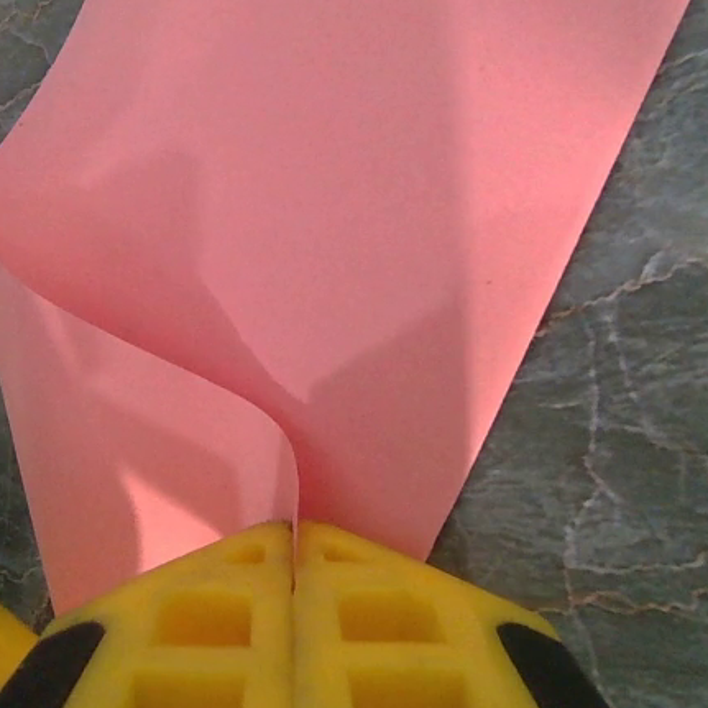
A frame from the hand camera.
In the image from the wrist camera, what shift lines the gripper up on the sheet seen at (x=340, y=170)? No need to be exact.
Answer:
Adjust 6 mm right and 50 mm up.
